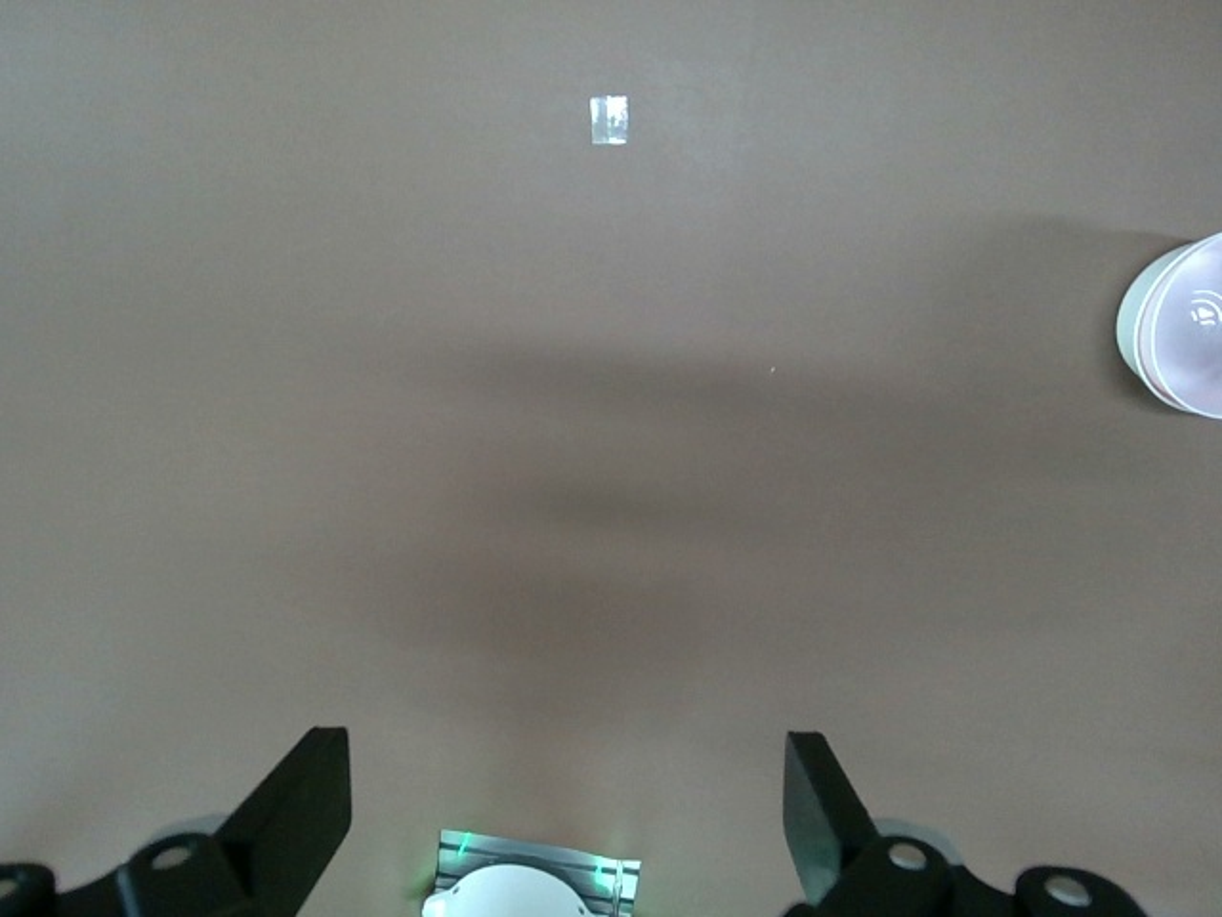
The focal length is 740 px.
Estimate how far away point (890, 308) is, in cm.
52.6
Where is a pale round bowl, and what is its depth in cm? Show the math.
Position in the image: (1184, 323)
Opposite edges: (1167, 253), (1167, 404)
Size in pixels = 404 - 253 = 151 px
Physical size ≈ 9.9 cm
Distance = focal length * physical size / size in pixels = 740 * 9.9 / 151 = 48.5 cm
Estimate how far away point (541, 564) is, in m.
0.617
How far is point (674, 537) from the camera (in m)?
0.598
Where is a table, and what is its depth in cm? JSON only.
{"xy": [562, 757], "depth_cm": 68.2}
